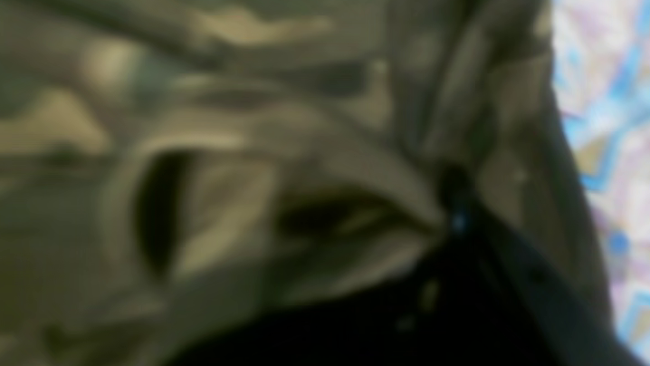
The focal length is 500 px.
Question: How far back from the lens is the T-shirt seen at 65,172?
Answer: 4.8 inches

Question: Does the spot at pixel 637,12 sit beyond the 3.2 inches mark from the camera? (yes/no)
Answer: Yes

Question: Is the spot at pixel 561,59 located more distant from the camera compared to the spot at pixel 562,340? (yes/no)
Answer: Yes

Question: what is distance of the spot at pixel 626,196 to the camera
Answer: 6.1 inches

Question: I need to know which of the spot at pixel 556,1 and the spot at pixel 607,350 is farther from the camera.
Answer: The spot at pixel 556,1

